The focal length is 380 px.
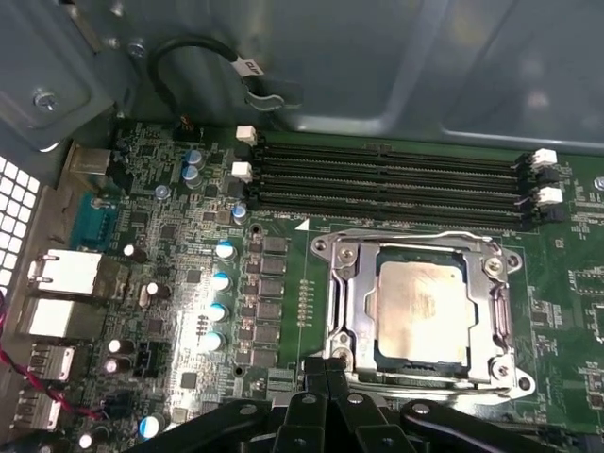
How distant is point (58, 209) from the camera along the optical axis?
0.524 ft

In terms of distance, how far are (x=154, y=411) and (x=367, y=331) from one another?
9.8 centimetres

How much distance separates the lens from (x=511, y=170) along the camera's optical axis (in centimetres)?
19.2

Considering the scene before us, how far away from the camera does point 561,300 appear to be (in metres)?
0.176

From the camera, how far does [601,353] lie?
0.169 metres

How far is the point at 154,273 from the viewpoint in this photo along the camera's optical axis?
17.7 cm

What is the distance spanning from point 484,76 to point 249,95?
0.344 feet

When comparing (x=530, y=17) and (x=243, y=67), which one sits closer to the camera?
(x=530, y=17)

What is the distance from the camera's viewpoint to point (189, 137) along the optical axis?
200 mm

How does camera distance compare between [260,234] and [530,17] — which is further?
[260,234]

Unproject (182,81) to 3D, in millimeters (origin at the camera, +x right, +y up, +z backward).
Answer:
(-54, 69, -172)

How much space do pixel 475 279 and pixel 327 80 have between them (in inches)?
4.48

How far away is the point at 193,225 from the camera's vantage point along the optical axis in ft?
0.607

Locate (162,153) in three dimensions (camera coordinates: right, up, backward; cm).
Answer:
(-7.2, 4.1, -19.7)

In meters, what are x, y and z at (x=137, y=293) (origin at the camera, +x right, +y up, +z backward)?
(-0.076, -0.030, -0.174)

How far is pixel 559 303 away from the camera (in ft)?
0.577

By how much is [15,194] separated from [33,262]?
27 mm

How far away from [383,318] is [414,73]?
0.107 metres

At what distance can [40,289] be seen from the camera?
146 mm

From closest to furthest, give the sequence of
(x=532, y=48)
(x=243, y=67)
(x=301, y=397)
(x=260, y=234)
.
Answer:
(x=301, y=397), (x=532, y=48), (x=243, y=67), (x=260, y=234)

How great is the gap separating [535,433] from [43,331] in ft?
0.665

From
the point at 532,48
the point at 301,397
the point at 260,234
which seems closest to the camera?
the point at 301,397

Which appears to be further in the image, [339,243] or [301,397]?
[339,243]
